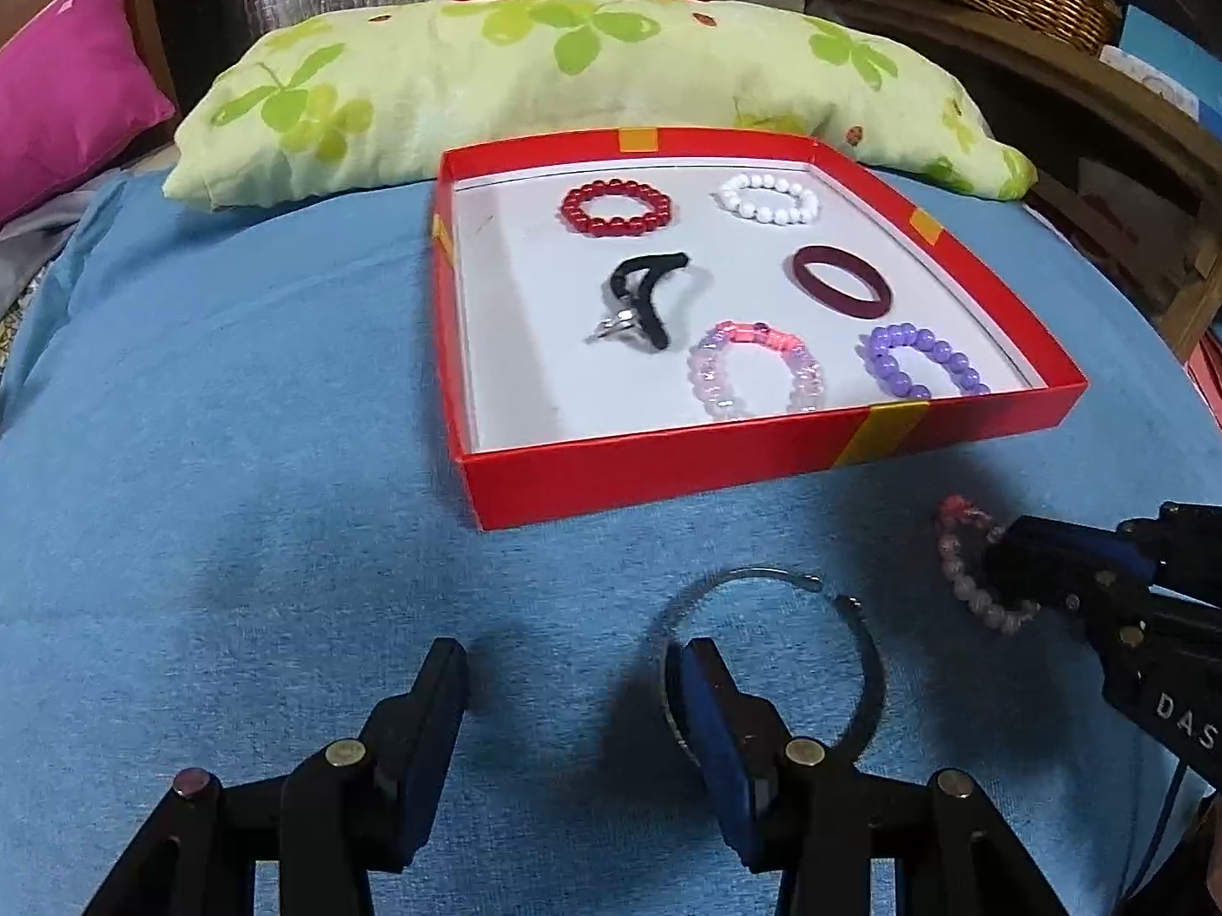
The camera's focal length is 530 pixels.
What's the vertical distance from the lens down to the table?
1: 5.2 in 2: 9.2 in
1
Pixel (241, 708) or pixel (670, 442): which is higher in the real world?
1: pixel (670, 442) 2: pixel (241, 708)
1
